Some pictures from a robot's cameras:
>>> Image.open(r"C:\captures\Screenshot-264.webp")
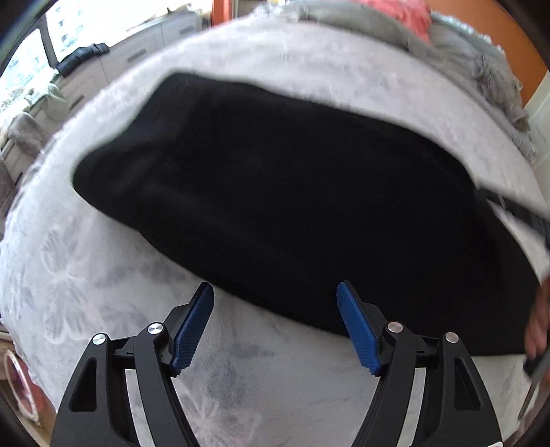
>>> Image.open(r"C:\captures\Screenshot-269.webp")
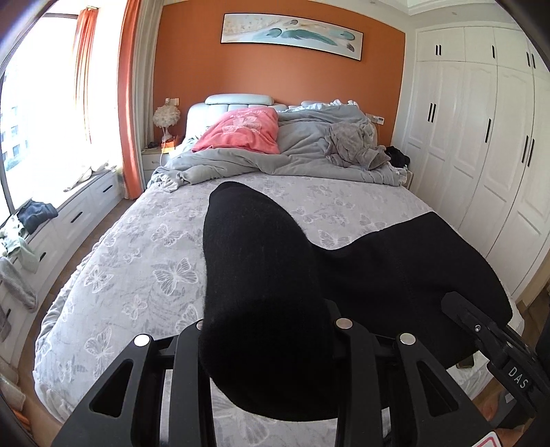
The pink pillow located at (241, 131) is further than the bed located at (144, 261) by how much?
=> 73 cm
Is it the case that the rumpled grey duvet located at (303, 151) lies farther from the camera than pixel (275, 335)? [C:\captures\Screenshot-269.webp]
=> yep
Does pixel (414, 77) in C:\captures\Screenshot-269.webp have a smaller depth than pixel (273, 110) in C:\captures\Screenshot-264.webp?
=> nope
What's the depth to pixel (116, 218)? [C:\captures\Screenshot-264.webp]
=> 11 cm
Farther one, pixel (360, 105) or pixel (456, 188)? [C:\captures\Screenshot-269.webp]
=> pixel (360, 105)
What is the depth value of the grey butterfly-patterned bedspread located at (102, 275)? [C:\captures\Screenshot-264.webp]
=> 12 cm
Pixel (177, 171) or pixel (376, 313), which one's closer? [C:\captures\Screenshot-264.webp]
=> pixel (376, 313)
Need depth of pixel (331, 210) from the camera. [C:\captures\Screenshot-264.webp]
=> 14 cm
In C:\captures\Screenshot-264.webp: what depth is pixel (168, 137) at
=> 13 cm
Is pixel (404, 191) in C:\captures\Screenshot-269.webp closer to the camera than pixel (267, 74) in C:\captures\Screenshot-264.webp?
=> nope
